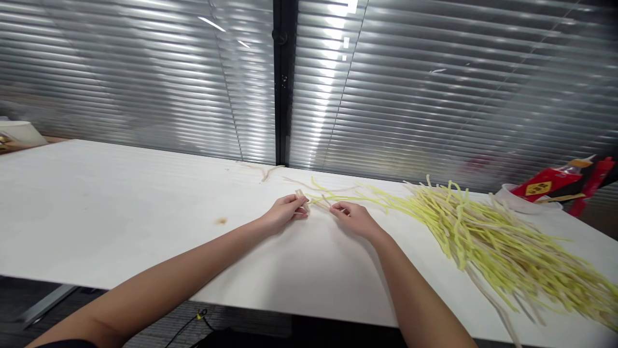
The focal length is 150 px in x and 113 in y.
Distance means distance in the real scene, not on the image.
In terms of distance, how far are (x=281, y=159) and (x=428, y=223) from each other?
0.521 m

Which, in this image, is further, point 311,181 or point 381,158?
point 381,158

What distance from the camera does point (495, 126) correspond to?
47.2 cm

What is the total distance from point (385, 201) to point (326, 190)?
0.595 feet

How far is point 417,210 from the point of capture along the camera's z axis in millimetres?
431

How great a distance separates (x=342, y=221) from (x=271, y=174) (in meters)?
0.311

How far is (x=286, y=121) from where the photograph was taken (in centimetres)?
47.1

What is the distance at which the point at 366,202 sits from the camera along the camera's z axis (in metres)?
0.413

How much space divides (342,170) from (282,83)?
0.426 meters

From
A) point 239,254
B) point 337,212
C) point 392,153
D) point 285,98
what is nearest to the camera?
point 239,254

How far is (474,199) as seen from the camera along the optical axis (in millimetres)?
534

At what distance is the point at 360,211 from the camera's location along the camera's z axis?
31.8 centimetres

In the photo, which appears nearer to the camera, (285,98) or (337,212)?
(337,212)

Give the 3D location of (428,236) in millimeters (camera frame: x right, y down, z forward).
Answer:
(281, 210, 373)

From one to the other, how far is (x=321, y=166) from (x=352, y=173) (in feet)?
0.454

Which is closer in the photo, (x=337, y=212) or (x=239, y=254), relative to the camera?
(x=239, y=254)

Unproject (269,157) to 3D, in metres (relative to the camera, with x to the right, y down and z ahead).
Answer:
(-0.179, -0.076, 0.602)

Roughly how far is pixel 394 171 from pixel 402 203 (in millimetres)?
235

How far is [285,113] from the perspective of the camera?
1.465 feet

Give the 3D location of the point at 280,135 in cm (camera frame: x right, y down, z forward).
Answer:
(-11.5, -16.0, 50.1)

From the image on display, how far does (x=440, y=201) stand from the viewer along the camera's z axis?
43.7 cm

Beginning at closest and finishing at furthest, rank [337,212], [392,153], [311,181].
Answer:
[337,212] < [311,181] < [392,153]

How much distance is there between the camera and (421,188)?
51.9cm
